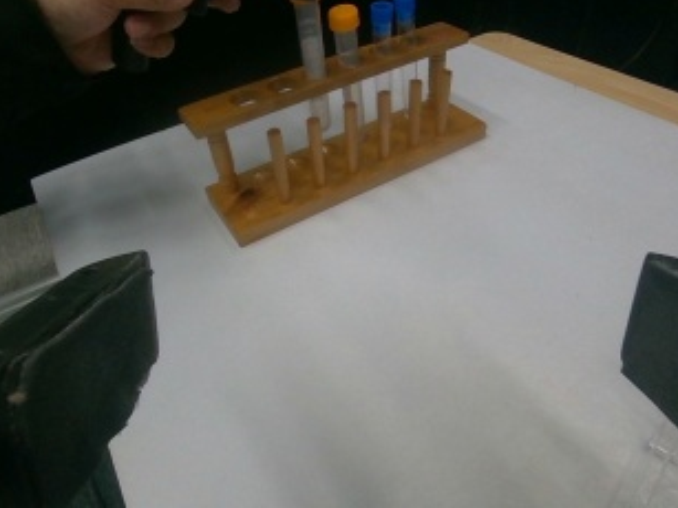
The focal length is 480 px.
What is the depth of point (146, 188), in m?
0.414
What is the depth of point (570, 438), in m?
0.232
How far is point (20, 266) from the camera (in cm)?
127.7
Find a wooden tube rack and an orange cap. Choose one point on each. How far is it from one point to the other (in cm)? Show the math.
Wooden tube rack: pixel (263, 197), depth ≈ 36.7 cm
Orange cap: pixel (345, 14), depth ≈ 33.4 cm
Gap across the image ≈ 14.0 cm
Depth gap = 36.7 - 33.4 = 3.3 cm
Distance = √(gap across the image² + depth gap²) = √(14.0² + 3.3²) = 14.4 cm
